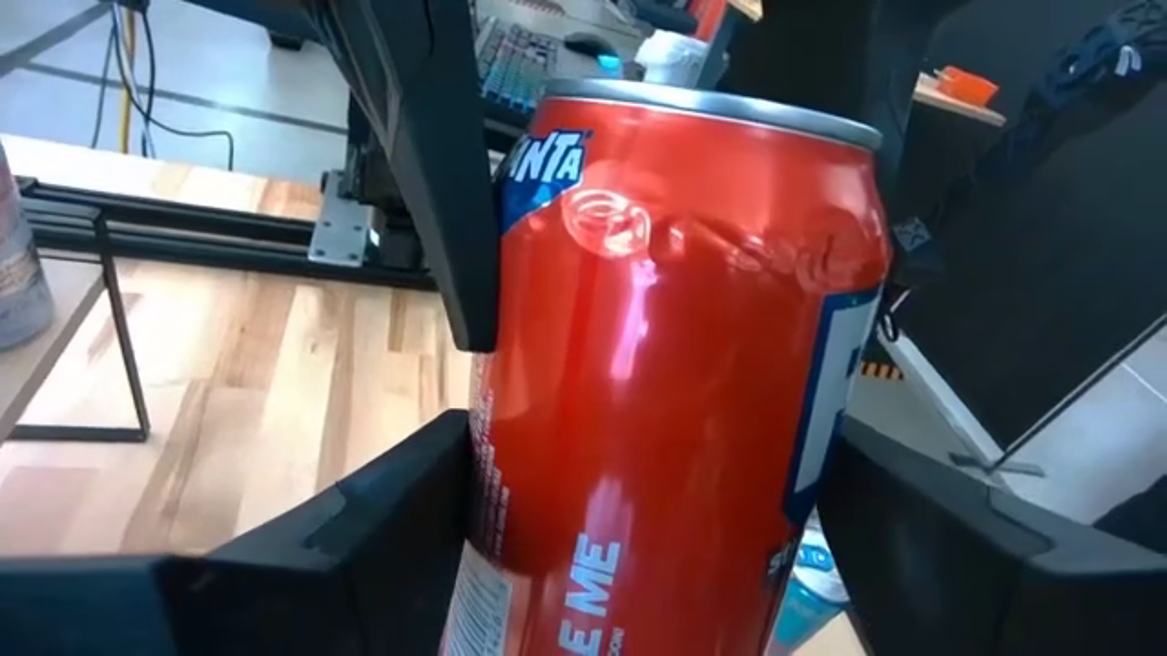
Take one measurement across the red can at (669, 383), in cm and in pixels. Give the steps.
Actual size ≈ 5.3 cm
Edge pixels: (478, 360), (842, 405)
Size in pixels = √((842 - 478)² + (405 - 360)²) = 367 px
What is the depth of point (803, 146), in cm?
7.3
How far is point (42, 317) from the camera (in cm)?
28.1
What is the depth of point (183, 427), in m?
0.424
